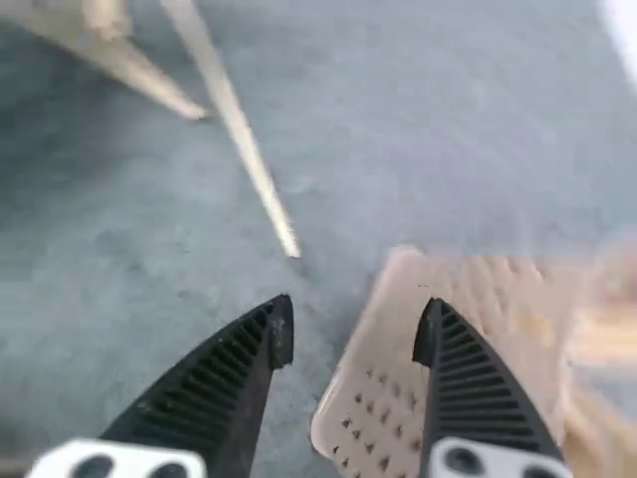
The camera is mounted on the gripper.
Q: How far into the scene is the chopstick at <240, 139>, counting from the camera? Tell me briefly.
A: Approximately 27.3 cm.
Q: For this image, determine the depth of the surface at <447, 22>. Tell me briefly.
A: 33.1 cm, roughly.
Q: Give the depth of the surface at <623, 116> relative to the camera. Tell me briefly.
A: Close to 38.2 cm.
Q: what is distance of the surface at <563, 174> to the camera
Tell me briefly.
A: I'd say 35.5 cm.
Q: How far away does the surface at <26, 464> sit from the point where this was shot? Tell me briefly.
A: Its depth is about 23.0 cm.
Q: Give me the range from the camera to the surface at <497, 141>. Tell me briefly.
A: Somewhere near 33.7 cm.
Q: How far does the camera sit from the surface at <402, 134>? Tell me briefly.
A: The camera is 31.1 cm from the surface at <402, 134>.
